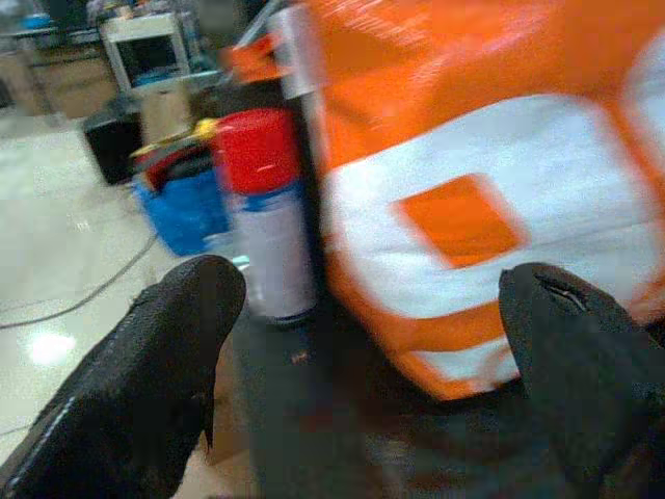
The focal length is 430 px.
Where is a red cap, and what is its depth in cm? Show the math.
Pixel: (255, 140)
Opposite edges: (249, 110), (262, 192)
Size in the image = sqrt((262 - 249)^2 + (192 - 110)^2) = 83 px
Actual size: about 6.1 cm
Depth = focal length * actual size / size in the image = 430 * 6.1 / 83 = 31.6 cm
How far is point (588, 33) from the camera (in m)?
0.21
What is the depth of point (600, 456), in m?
0.07
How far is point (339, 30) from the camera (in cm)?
22.2
